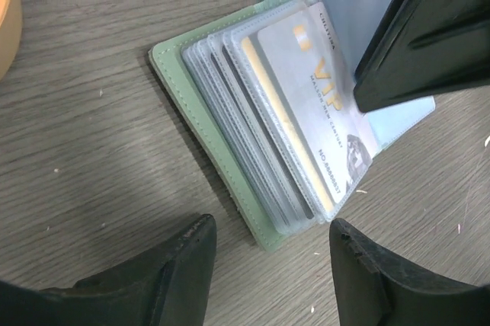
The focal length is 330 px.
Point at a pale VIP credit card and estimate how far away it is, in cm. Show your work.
Position in the image: (296, 47)
Edge pixels: (279, 20), (358, 178)
Apparent size = √((358 − 279)² + (178 − 20)²) = 177 px
Real size ≈ 8.5 cm
Depth = focal length × real size / apparent size = 330 × 8.5 / 177 = 15.8 cm
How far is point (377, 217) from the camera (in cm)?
21.5
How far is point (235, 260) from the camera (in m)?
0.160
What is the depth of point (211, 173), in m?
0.150
